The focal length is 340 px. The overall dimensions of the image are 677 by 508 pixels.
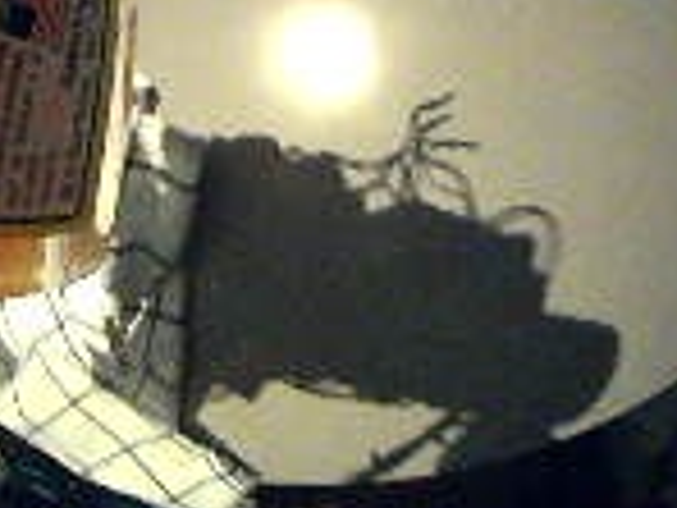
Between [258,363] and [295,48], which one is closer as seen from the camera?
[295,48]

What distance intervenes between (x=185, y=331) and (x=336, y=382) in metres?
0.110

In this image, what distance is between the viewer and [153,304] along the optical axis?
0.727ft

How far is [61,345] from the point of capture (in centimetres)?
20.1

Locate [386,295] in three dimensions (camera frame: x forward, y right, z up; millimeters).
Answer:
(223, 30, -26)

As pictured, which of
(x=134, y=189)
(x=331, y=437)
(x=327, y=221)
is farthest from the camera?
(x=331, y=437)

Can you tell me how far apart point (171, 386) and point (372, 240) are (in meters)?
0.181

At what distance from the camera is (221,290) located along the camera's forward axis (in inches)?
8.91

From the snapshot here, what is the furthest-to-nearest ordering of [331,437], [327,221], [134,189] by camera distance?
1. [331,437]
2. [327,221]
3. [134,189]

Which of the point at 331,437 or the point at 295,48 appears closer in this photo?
the point at 295,48

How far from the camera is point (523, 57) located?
187 mm

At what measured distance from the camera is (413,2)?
18.0 centimetres

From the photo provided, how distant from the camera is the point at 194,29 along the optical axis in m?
0.185

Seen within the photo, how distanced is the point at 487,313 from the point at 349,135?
0.144 metres

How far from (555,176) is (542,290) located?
7.3 cm

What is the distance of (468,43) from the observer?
0.610ft

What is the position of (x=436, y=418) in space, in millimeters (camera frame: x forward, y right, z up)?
(244, 73, -119)

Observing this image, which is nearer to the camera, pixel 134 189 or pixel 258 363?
pixel 134 189

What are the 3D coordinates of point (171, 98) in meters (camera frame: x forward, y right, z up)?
(0.197, -0.112, 0.103)

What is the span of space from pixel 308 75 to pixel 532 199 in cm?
16.2

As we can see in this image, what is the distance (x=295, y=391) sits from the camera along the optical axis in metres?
0.242

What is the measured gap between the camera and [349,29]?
185mm

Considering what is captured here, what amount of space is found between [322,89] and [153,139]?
0.107 metres
